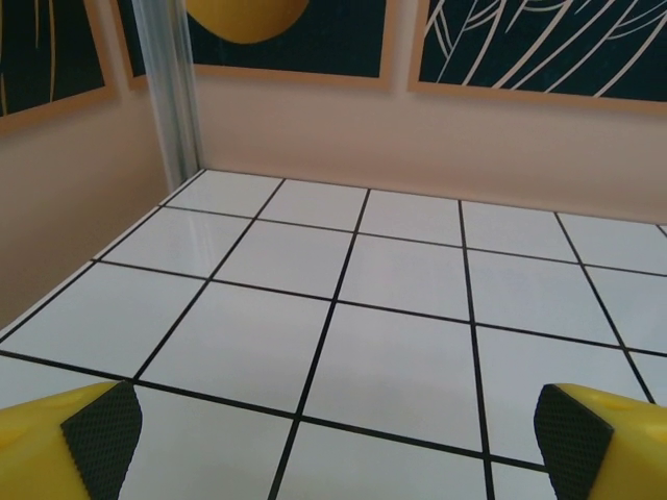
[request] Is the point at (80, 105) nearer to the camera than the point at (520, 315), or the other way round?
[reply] the point at (520, 315)
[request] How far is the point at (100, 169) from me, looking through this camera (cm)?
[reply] about 38.6 centimeters
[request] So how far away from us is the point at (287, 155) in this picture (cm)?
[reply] about 50.3 centimeters
